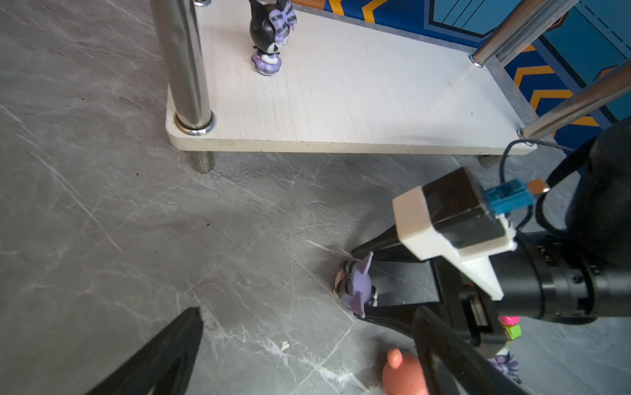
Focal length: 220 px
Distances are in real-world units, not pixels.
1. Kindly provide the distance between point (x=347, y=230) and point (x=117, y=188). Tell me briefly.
The distance from point (x=347, y=230) to point (x=117, y=188) is 23.2 cm.
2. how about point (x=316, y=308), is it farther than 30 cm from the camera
no
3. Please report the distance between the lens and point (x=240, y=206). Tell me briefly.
Point (x=240, y=206) appears at a camera distance of 23.2 cm.
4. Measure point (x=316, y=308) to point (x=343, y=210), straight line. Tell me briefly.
Point (x=316, y=308) and point (x=343, y=210) are 10.6 cm apart.
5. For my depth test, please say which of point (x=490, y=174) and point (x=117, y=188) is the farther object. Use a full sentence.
Of point (x=490, y=174) and point (x=117, y=188), the one farther from the camera is point (x=490, y=174).
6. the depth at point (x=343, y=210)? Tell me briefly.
Point (x=343, y=210) appears at a camera distance of 26.8 cm.
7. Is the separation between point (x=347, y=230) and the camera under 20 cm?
no
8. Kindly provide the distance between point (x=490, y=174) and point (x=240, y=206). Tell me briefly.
The 3D distance between point (x=490, y=174) and point (x=240, y=206) comes to 42.5 cm.
